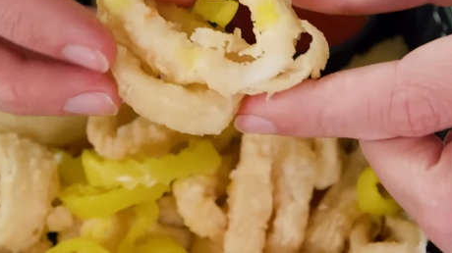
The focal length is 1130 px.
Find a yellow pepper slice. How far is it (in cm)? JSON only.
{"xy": [151, 167], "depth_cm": 27.4}
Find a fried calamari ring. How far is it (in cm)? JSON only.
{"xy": [205, 51], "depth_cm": 23.0}
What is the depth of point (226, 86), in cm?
23.0
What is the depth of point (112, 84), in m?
0.24
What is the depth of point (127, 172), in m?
0.27
